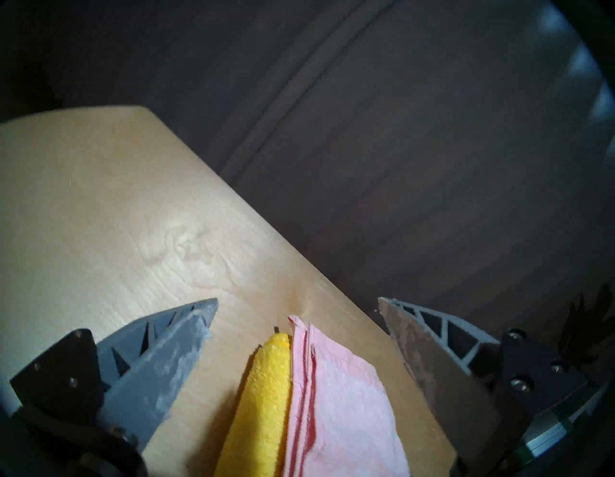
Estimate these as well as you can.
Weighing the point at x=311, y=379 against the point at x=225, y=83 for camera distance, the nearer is the point at x=311, y=379.
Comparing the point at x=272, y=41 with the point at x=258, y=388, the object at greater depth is the point at x=272, y=41.
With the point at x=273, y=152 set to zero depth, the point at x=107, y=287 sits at -74 centimetres.
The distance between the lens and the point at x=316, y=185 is 95 centimetres.
